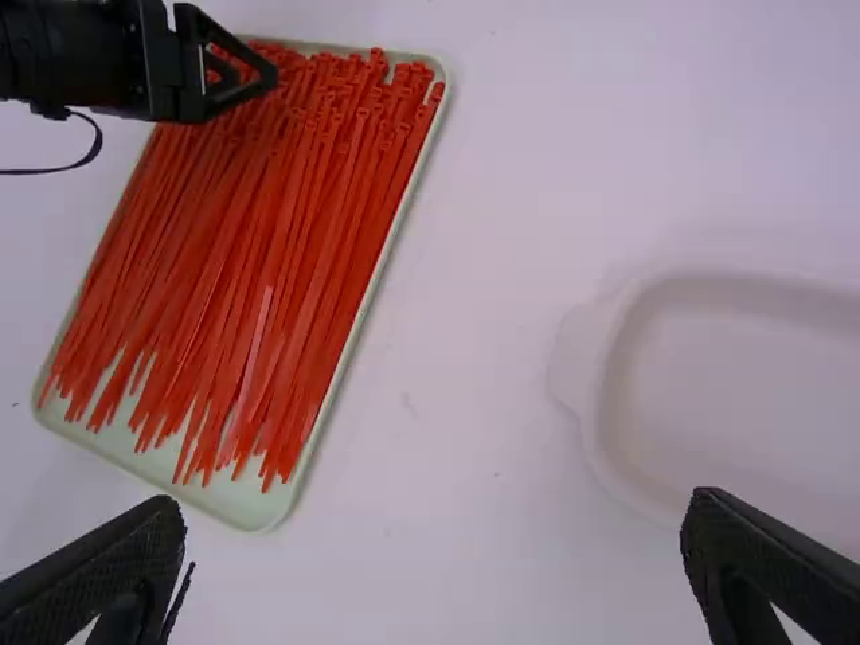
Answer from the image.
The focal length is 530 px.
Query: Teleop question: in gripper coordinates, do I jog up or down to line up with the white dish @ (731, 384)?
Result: down
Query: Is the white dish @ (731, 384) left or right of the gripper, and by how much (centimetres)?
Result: right: 17.2
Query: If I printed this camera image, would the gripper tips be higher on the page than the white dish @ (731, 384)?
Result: no
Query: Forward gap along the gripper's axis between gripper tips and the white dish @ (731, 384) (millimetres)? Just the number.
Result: 188
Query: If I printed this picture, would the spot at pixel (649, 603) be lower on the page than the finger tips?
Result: yes
